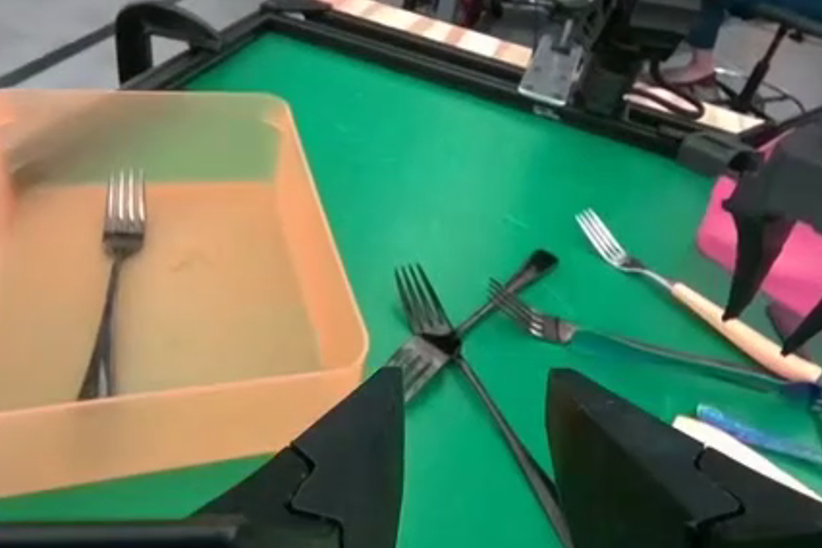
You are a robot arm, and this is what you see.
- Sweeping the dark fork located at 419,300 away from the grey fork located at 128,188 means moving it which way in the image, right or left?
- right
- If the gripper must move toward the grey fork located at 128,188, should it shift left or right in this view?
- left
